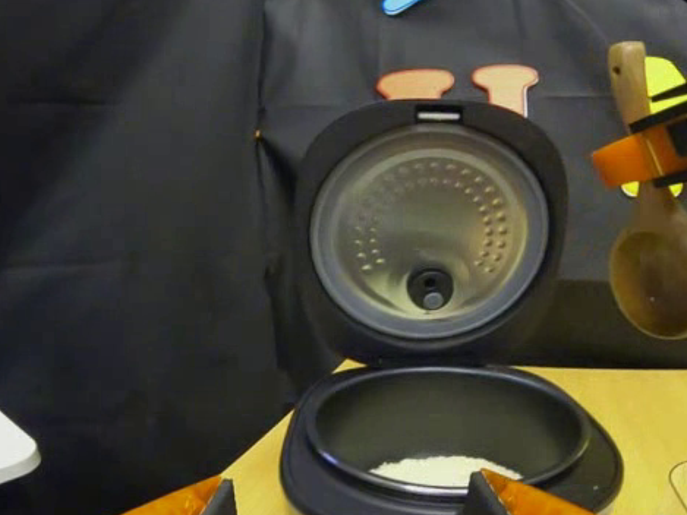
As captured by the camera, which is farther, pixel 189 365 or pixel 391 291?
pixel 189 365

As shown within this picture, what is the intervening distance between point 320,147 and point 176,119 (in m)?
0.633

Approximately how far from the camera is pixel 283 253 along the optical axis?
93.8cm

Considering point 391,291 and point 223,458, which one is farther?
point 223,458

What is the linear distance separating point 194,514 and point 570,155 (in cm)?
77.5

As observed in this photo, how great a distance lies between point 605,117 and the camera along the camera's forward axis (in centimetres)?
65.8

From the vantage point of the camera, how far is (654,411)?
0.497 meters

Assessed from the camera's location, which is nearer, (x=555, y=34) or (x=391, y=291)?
(x=391, y=291)

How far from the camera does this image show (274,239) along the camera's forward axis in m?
0.941

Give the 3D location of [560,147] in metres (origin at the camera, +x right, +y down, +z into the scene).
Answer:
(0.362, -0.217, 0.704)

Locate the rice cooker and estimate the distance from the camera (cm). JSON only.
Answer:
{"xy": [432, 490], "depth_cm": 20.0}

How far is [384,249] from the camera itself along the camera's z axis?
366 mm

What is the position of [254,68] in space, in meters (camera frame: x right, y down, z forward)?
(-0.195, -0.470, 0.924)

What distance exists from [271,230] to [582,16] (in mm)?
773

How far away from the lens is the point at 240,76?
35.59 inches

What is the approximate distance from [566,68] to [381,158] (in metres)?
0.587

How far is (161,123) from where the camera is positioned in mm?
808

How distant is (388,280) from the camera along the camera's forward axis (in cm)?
37.4

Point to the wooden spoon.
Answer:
(664, 249)
